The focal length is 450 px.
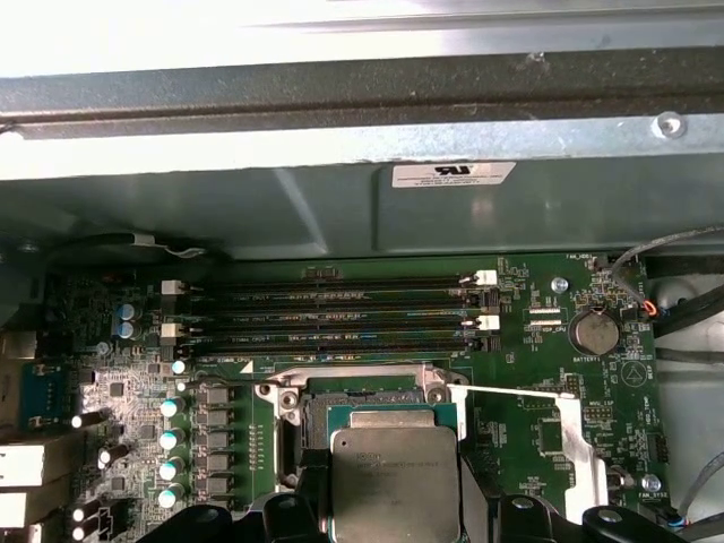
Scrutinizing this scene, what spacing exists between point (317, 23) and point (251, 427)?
227 mm

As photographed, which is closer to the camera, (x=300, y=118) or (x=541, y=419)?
(x=300, y=118)

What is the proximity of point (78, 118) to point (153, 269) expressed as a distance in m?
0.161

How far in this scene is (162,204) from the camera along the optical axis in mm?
144

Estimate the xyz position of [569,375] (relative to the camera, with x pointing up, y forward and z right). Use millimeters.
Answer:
(-47, 215, 100)

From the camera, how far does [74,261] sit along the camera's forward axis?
8.28 inches

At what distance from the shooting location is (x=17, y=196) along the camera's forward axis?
0.131 m

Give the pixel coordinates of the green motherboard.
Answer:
(543, 295)

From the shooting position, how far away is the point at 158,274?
227 millimetres

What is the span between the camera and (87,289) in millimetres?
227

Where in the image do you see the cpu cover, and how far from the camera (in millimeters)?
(578, 441), 164 millimeters

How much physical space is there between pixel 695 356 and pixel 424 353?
0.466 feet

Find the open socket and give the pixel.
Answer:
[338, 402]

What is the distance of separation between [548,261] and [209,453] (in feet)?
0.622

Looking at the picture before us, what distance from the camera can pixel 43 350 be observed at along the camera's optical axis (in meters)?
0.205

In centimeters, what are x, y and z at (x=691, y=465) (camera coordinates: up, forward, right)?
(-9.4, 22.2, 16.5)

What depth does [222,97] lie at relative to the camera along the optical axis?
0.077 m

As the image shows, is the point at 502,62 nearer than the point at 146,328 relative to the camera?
Yes

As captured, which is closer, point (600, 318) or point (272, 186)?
point (272, 186)

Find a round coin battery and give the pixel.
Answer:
(592, 329)

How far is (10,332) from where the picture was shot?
0.200m
